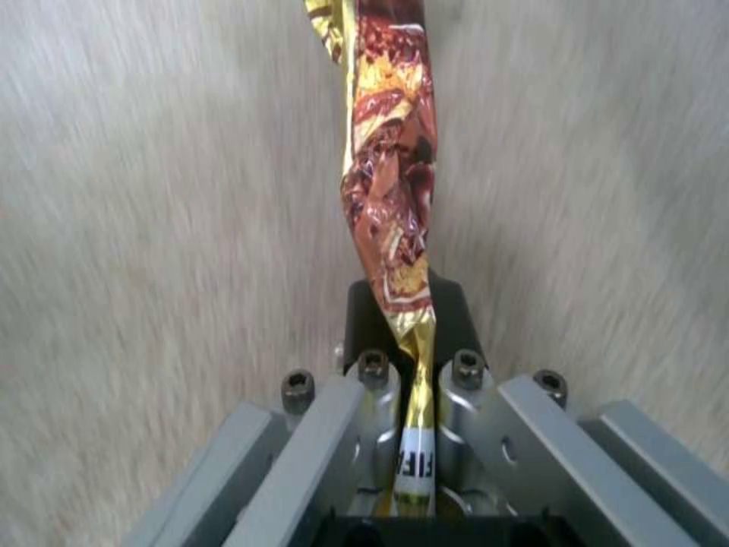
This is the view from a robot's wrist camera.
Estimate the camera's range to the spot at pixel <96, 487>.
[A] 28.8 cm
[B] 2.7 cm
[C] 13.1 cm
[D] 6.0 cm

[C]

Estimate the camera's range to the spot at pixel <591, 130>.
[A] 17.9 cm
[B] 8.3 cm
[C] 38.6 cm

[A]

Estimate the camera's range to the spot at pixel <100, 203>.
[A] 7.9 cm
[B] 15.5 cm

[B]

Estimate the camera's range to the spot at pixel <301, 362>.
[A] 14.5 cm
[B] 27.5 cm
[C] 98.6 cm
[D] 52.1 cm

[A]

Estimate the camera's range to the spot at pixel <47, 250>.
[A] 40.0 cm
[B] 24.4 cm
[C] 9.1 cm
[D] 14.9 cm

[D]

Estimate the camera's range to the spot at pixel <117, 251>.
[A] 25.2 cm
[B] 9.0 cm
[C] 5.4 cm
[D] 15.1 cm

[D]

